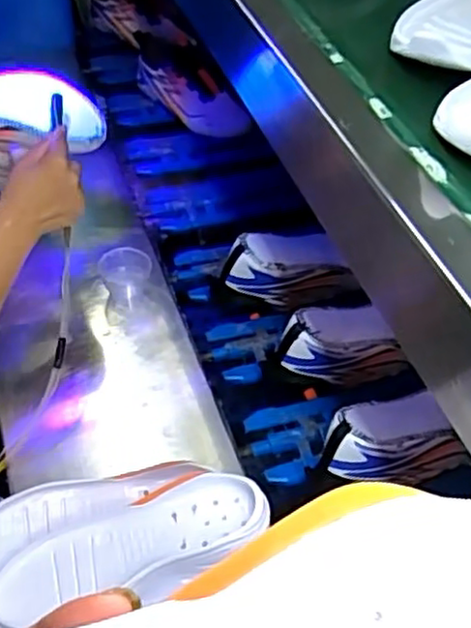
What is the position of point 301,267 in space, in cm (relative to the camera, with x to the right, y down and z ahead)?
(7.9, -5.6, 85.6)

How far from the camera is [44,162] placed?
2.330 ft

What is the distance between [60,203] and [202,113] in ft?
1.719

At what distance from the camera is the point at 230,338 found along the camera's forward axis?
866mm

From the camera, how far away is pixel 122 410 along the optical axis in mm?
755

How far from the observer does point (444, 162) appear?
45.6cm

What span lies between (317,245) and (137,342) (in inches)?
10.62

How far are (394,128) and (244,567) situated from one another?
1.218 feet

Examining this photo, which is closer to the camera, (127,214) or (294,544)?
(294,544)

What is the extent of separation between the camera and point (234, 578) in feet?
0.634

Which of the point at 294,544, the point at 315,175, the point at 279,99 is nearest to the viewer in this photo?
the point at 294,544

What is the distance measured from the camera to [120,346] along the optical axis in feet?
2.632

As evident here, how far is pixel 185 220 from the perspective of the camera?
101.0cm

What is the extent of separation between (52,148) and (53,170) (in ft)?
0.145

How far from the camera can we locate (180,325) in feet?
2.713

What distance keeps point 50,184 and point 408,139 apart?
37.8 cm

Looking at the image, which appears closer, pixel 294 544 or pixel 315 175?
pixel 294 544

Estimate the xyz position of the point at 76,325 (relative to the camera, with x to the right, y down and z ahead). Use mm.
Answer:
(-192, 15, 821)

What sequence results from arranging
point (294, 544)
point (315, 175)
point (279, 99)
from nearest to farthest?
point (294, 544), point (279, 99), point (315, 175)

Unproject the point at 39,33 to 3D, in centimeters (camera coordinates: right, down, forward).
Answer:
(-42.4, -60.0, 147.0)

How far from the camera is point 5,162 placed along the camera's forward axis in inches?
32.96

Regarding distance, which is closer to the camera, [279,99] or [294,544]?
[294,544]

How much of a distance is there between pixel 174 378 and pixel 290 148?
1.245ft
